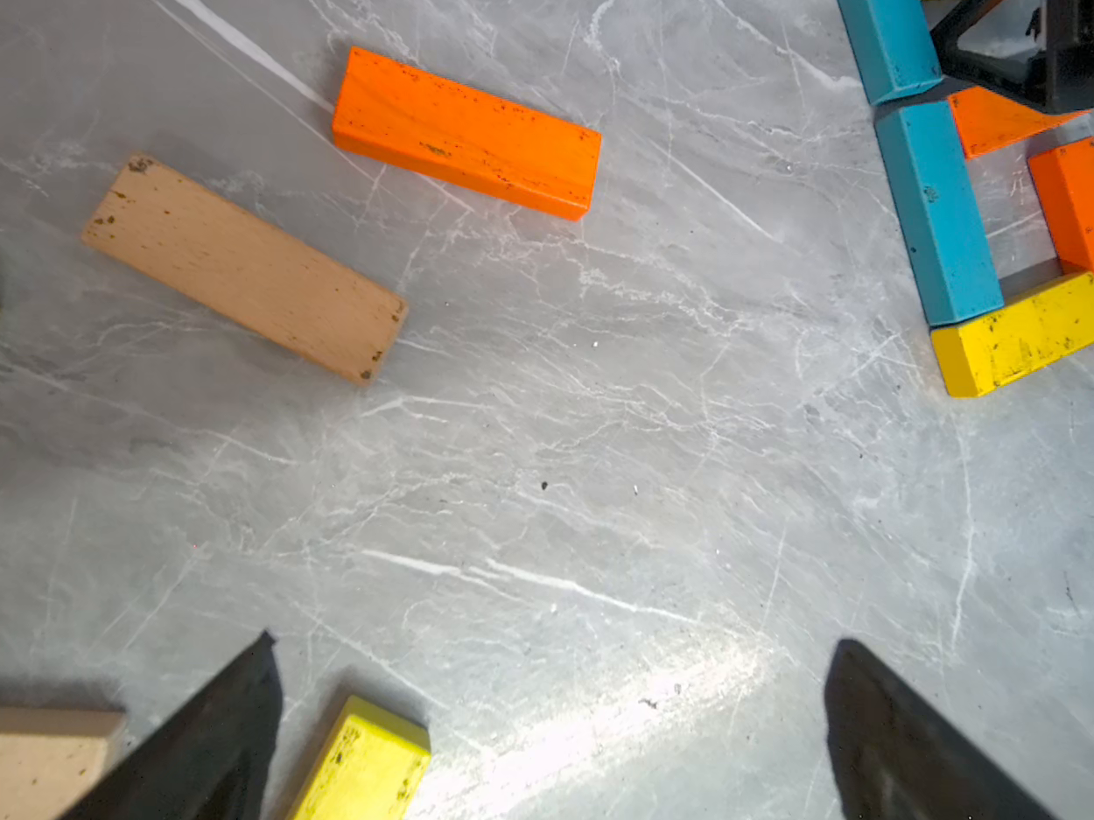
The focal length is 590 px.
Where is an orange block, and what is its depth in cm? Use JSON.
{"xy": [410, 119], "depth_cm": 19.3}
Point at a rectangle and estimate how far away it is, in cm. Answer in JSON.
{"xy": [171, 228], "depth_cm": 17.1}
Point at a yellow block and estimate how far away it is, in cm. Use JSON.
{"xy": [1011, 341], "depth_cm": 25.3}
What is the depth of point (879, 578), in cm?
24.0
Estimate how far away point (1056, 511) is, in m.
0.271
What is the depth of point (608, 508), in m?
0.211
